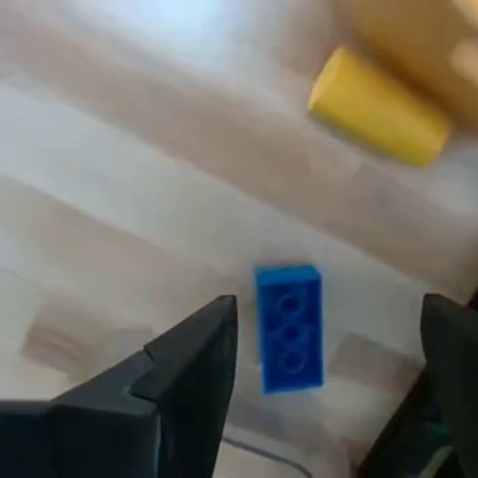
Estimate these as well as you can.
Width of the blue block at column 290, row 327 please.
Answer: 3.3 centimeters.
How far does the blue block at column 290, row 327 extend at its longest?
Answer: 6.9 centimeters.
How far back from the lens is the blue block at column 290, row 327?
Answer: 22.4 centimeters.
